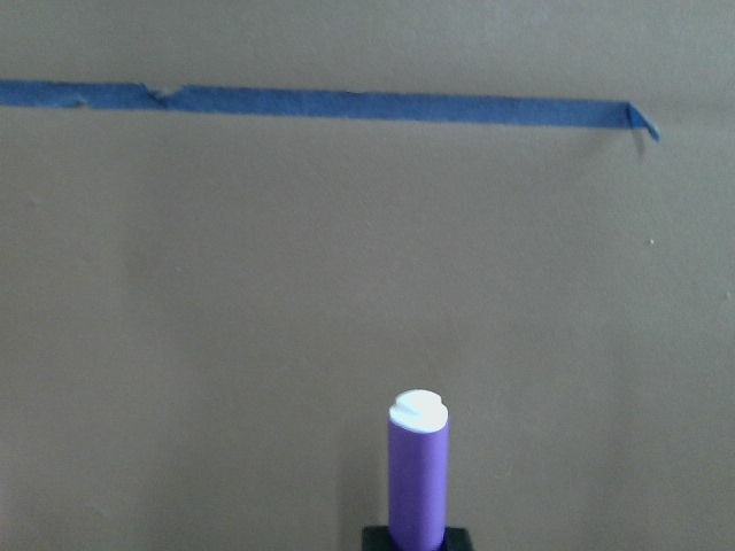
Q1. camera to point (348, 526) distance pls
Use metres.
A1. 0.213 m

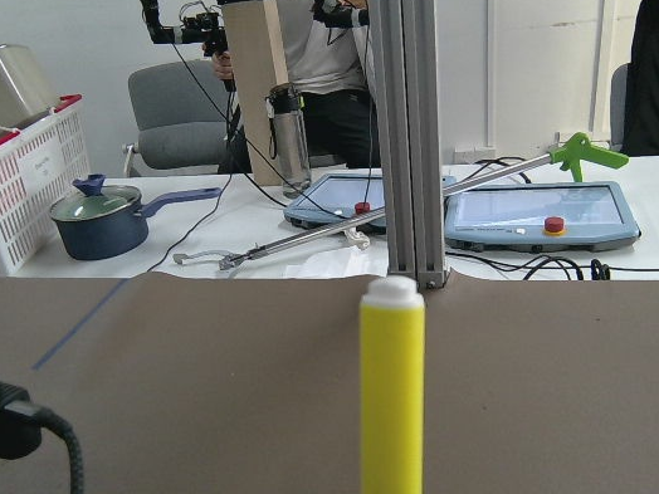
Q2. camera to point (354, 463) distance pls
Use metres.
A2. 0.459 m

